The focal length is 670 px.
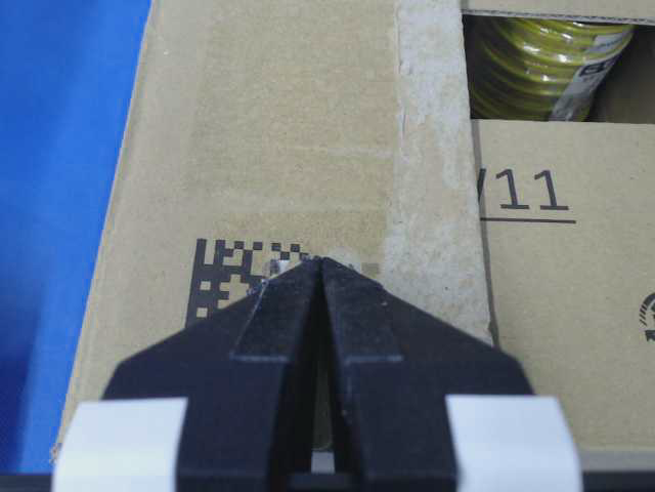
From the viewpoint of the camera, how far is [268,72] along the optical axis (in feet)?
0.727

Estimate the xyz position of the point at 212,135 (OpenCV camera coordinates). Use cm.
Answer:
(-3.5, -3.8, 20.8)

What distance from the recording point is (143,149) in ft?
0.672

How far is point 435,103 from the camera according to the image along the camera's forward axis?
0.220 metres

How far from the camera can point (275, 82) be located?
220mm

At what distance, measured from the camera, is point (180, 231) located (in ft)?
0.627

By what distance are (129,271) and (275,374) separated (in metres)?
0.103

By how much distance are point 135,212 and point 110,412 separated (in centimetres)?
12.0

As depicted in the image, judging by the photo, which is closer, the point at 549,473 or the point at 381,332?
the point at 549,473

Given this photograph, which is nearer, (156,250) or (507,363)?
(507,363)

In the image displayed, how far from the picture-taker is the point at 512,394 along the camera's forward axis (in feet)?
0.280

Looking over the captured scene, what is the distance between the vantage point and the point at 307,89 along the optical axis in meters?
0.219

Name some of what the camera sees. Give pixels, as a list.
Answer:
- yellow coil (541, 52)

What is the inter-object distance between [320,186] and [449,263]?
0.148 ft

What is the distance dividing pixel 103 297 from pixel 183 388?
10.1 cm

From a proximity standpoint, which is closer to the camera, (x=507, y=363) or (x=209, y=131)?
(x=507, y=363)

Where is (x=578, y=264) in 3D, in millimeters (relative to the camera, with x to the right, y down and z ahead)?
(76, 3, 199)

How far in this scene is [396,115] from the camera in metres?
0.217
